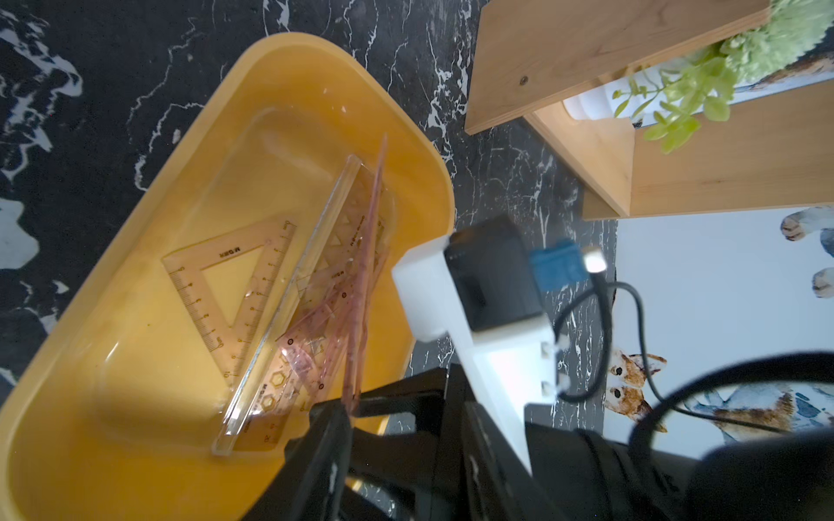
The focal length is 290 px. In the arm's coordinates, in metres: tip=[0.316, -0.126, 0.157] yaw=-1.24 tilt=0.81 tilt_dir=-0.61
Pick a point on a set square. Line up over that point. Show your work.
Set square: pixel (230, 288)
Spot straight below the gripper: (275, 329)
Gap right in the image ≈ -0.026 m
Gap up in the image ≈ 0.029 m
Image right, in the arm's axes = (cos(yaw), sin(yaw)) = (cos(-1.24), sin(-1.24)) = (0.325, -0.946)
Image up, in the arm's axes = (-sin(yaw), cos(yaw)) = (0.946, 0.325)
Move = gap right · image right + gap up · image up = -0.026 · (0.325, -0.946) + 0.029 · (0.946, 0.325) = (0.019, 0.034) m
New position = tip + move = (0.316, -0.126) + (0.019, 0.034) = (0.335, -0.092) m
Distance to move = √(0.019² + 0.034²) = 0.039 m
Lined up already (within 0.02 m)? 0.039 ≥ 0.02, so no
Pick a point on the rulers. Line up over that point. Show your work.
Rulers: pixel (289, 307)
Spot straight below the gripper: (275, 329)
Gap right in the image ≈ 0.009 m
Gap up in the image ≈ 0.014 m
Image right, in the arm's axes = (cos(yaw), sin(yaw)) = (cos(-1.24), sin(-1.24)) = (0.325, -0.946)
Image up, in the arm's axes = (-sin(yaw), cos(yaw)) = (0.946, 0.325)
Move = gap right · image right + gap up · image up = 0.009 · (0.325, -0.946) + 0.014 · (0.946, 0.325) = (0.016, -0.004) m
New position = tip + move = (0.316, -0.126) + (0.016, -0.004) = (0.332, -0.130) m
Distance to move = √(0.016² + (-0.004)²) = 0.016 m
Lined up already (within 0.02 m)? 0.016 < 0.02, so yes
